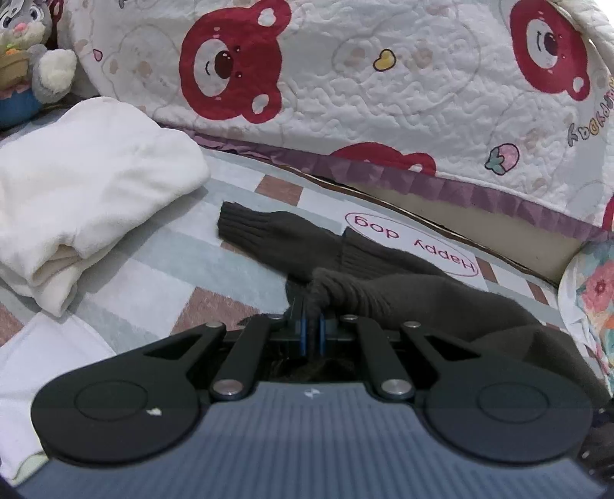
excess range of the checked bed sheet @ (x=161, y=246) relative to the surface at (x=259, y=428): 23.8 cm
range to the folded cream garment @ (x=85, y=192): 20.9 cm
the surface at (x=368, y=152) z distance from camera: 47.8 cm
